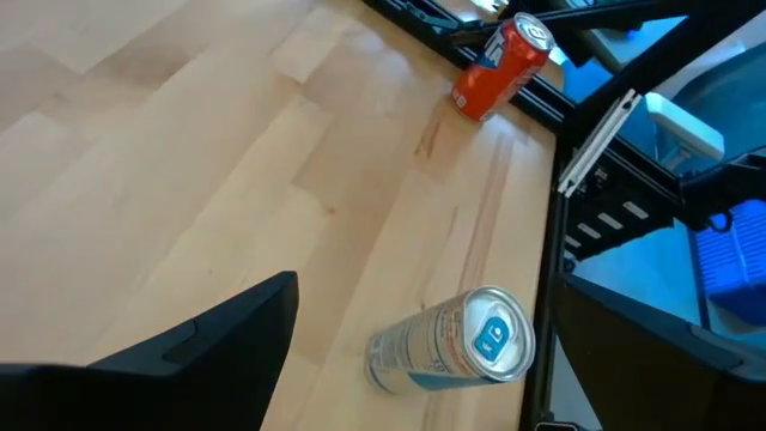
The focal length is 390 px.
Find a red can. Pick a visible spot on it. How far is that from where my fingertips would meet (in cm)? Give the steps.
Where the fingertips would meet: pixel (422, 287), depth ≈ 11.0 cm
Red can: pixel (520, 46), depth ≈ 40.4 cm
Ahead = object depth - fingertip depth = 40.4 - 11.0 = 29.4 cm
Right of the fingertips ≈ 13.0 cm
Down from the fingertips ≈ -20.1 cm
Straight-line distance = sqrt(ahead^2 + right^2 + down^2) = sqrt(29.4^2 + 13.0^2 + (-20.1)^2) = 37.9 cm
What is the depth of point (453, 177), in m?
0.444
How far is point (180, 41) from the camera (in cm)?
36.9
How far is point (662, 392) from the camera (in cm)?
6.7
